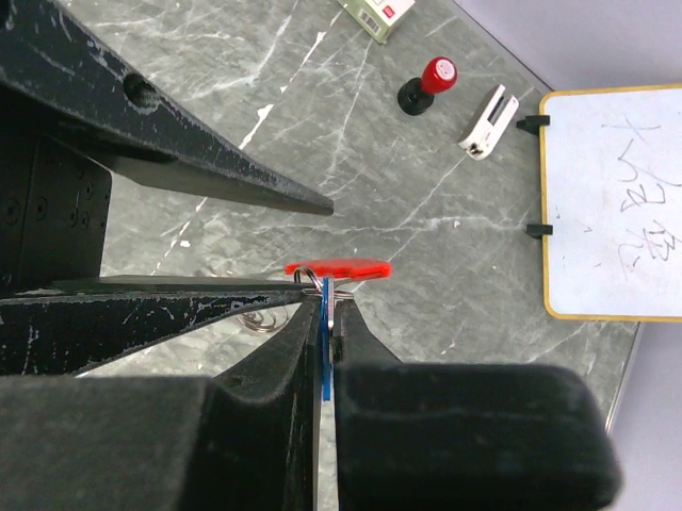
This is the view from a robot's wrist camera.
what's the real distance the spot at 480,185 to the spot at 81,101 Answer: 51.1 cm
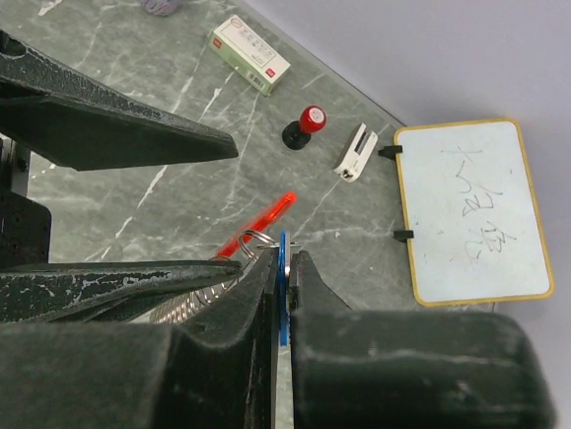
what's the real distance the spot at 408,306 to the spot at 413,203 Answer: 16.5 cm
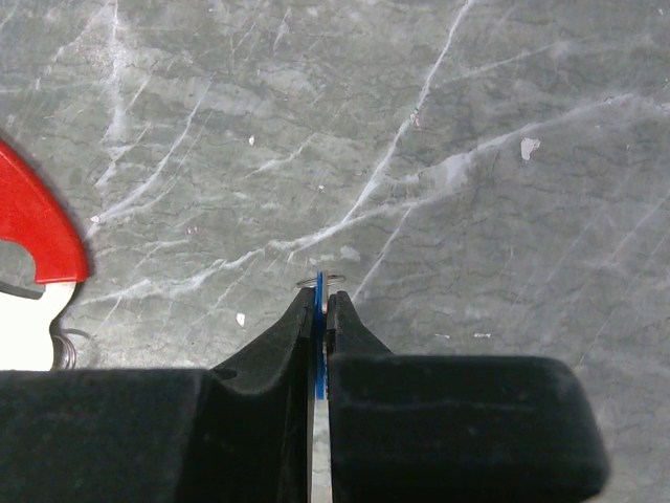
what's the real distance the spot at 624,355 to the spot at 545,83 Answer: 12.1 cm
